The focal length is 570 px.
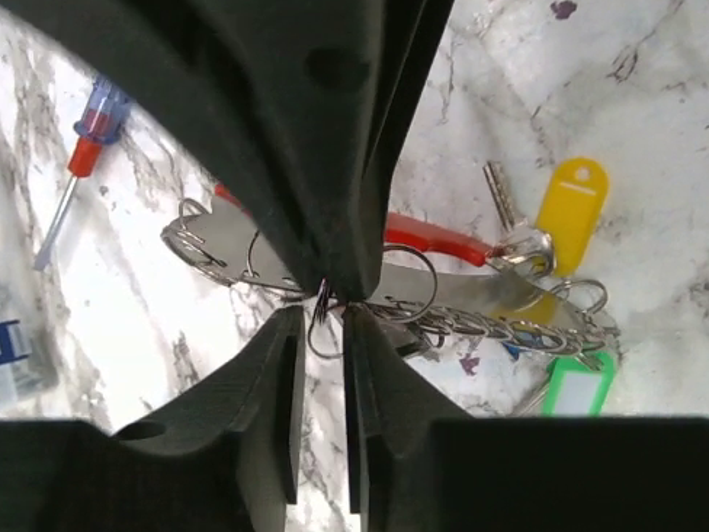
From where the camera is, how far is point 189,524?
0.180 ft

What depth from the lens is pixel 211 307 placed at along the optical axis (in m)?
0.32

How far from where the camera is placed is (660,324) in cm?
22.0

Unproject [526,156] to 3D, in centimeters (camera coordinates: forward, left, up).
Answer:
(23.5, -7.1, 4.6)

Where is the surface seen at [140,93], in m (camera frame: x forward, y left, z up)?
(0.079, 0.030, 0.024)

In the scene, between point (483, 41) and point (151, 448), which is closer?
point (151, 448)

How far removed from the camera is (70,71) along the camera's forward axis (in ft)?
1.16

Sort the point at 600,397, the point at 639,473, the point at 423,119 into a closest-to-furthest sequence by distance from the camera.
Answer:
the point at 639,473 < the point at 600,397 < the point at 423,119

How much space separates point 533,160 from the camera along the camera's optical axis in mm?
234

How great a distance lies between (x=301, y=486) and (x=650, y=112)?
0.24 metres

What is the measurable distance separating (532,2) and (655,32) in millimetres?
49

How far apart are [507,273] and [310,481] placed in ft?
0.52

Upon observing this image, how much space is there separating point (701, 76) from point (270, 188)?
18.5 cm

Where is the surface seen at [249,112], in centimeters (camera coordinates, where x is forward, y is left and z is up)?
(8.4, 1.6, 2.3)

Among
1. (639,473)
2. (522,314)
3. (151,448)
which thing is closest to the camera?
(639,473)

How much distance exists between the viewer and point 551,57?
0.23 metres

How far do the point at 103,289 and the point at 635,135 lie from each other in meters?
0.31

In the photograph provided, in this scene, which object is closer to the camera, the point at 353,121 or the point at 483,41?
the point at 353,121

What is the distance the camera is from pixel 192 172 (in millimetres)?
317

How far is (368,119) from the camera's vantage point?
81 millimetres

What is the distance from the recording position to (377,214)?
0.417 feet

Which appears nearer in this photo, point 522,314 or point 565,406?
point 522,314

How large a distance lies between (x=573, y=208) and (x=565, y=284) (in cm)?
3.0
